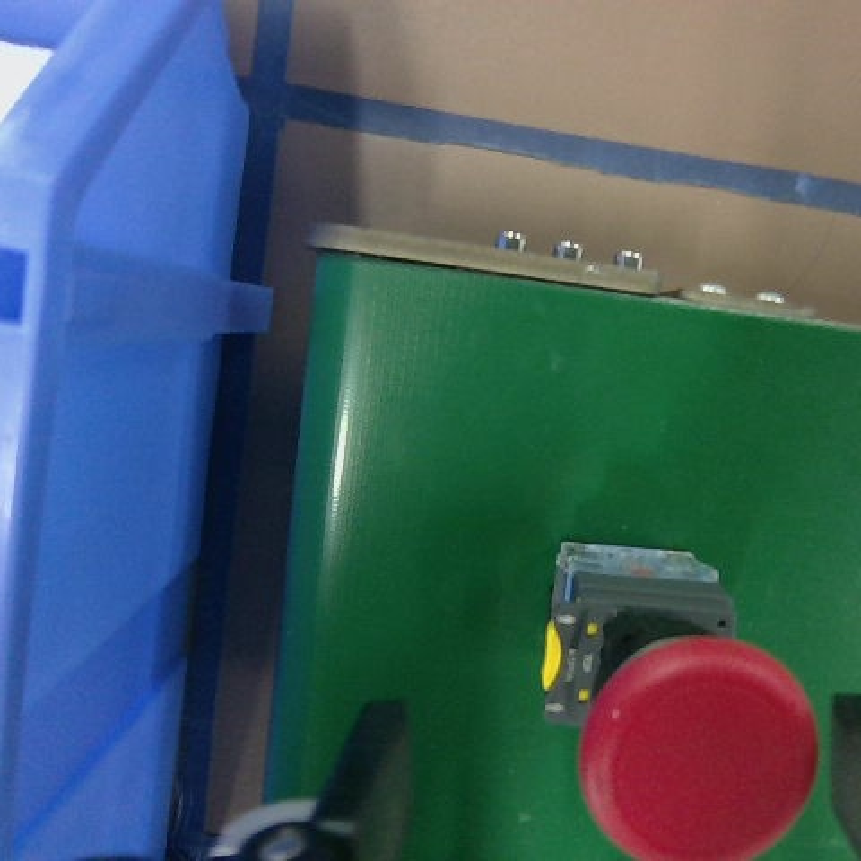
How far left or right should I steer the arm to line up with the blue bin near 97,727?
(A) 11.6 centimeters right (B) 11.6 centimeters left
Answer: B
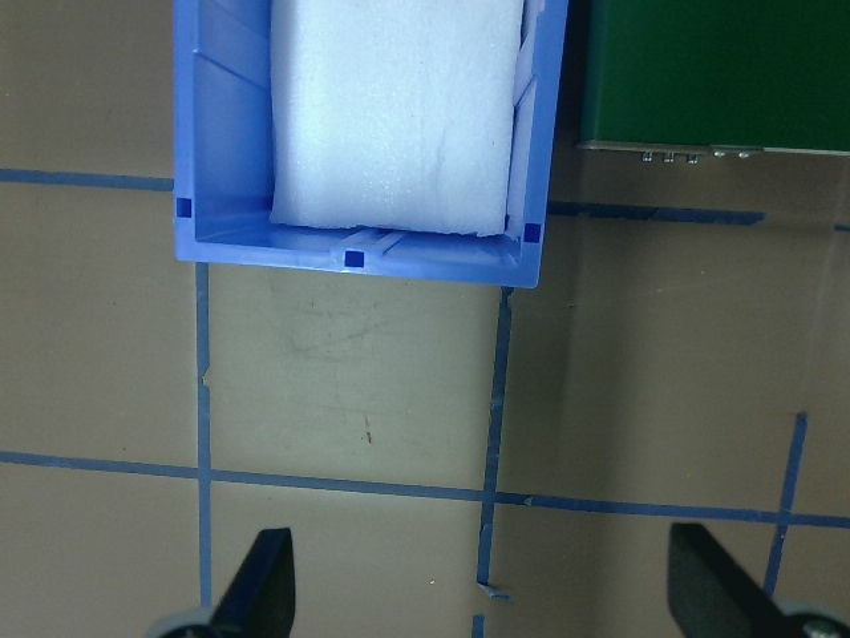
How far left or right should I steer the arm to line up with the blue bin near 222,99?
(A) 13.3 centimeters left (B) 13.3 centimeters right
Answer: A
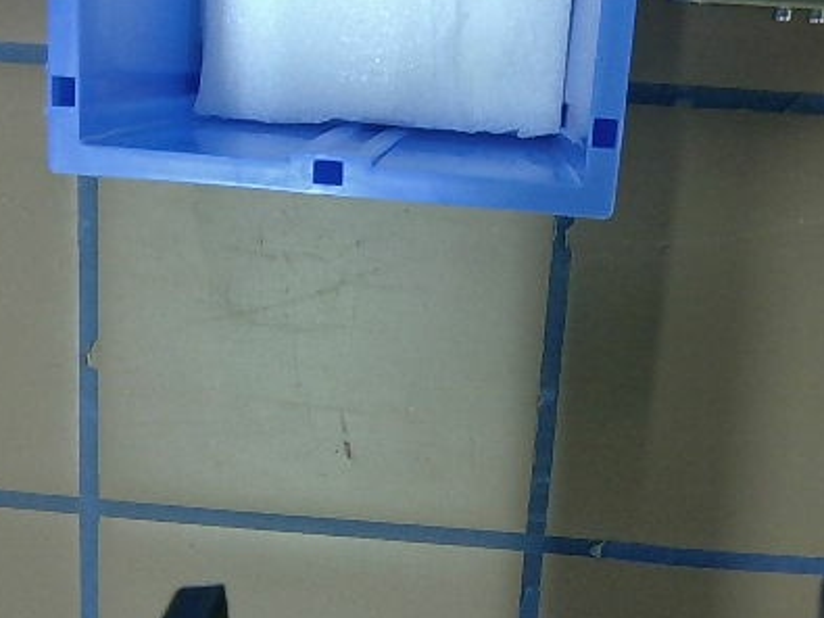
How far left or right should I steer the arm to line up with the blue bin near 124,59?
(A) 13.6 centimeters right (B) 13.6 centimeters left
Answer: B
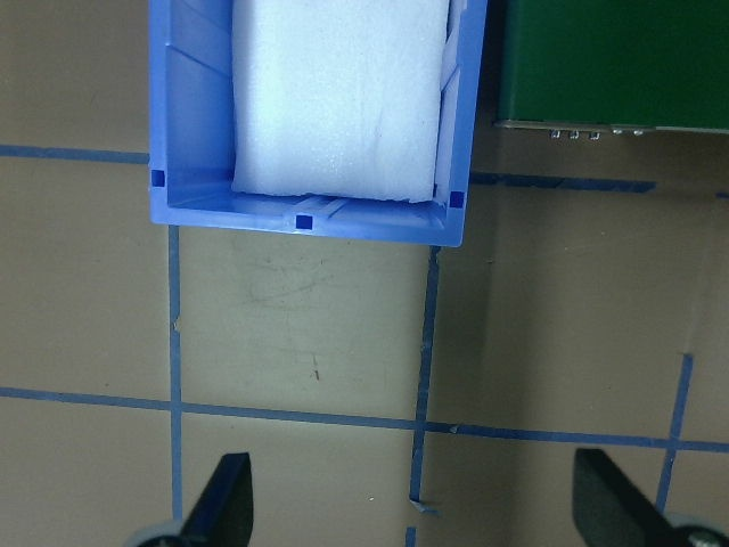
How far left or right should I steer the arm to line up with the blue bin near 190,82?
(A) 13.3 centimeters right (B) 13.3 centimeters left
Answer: B
